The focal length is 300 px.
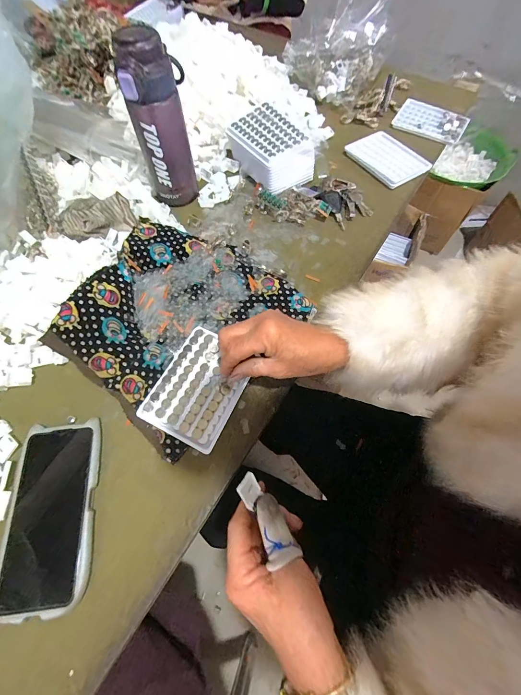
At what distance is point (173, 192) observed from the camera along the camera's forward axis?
0.49 meters

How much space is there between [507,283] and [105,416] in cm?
44.5

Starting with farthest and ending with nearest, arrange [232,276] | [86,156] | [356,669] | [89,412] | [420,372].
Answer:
[86,156], [232,276], [89,412], [420,372], [356,669]

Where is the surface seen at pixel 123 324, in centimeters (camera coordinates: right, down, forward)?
(-17.6, -2.9, 38.9)

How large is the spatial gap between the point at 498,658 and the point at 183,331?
1.238ft

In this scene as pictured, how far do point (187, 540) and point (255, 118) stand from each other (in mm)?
606

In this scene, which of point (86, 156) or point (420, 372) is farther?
point (86, 156)

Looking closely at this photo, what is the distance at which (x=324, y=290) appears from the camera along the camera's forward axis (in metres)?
0.44

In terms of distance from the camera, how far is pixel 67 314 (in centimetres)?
36.7

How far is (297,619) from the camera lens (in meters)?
0.22

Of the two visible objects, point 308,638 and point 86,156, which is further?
point 86,156

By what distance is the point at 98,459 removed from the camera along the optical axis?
335 millimetres

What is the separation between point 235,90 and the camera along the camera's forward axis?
1.936 ft

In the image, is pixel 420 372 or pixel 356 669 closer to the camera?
pixel 356 669

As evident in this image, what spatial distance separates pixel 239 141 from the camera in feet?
1.63

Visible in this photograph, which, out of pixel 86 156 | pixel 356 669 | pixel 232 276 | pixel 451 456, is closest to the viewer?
pixel 356 669

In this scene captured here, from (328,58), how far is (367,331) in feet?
2.05

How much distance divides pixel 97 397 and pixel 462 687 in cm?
39.2

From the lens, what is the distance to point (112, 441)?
13.61 inches

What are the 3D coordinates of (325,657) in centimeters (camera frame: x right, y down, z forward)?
(4.5, 21.7, 21.3)

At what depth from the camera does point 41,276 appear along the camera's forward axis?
41.2 centimetres

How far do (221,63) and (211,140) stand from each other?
16.0cm

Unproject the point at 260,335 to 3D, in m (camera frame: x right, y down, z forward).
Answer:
(0.000, -0.011, 0.291)
